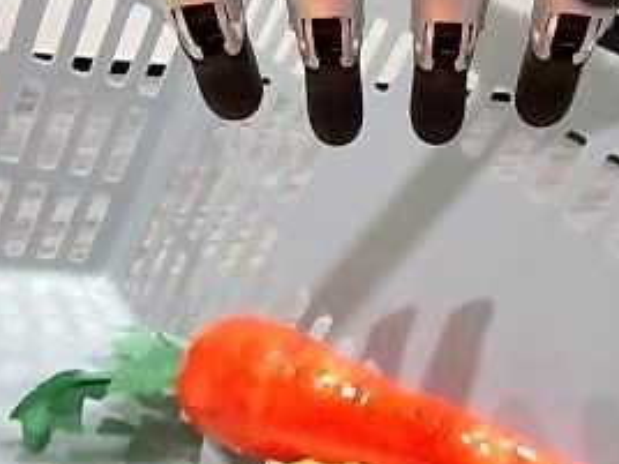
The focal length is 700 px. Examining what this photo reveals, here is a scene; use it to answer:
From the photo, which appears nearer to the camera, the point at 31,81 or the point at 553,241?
the point at 553,241

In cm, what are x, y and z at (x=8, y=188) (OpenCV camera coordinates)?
(-12.0, -1.6, 30.6)

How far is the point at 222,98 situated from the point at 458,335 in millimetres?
98

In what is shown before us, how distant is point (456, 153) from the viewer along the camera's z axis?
0.723 ft

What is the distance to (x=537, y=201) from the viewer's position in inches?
7.82

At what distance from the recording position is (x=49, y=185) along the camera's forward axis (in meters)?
0.308

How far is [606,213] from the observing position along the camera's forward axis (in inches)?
7.20

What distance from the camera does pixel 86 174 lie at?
312 mm

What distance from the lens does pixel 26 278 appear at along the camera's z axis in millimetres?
318

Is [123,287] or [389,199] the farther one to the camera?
[123,287]

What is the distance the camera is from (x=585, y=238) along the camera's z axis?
18.6cm

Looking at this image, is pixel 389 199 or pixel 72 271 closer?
pixel 389 199

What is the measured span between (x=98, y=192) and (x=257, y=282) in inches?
3.62

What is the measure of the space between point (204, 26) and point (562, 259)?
11.1 cm

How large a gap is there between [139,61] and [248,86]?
0.144 m

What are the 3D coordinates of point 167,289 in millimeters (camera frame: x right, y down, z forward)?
(-59, 25, 305)

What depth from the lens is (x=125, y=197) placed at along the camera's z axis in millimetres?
326

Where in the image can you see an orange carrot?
[389, 428]
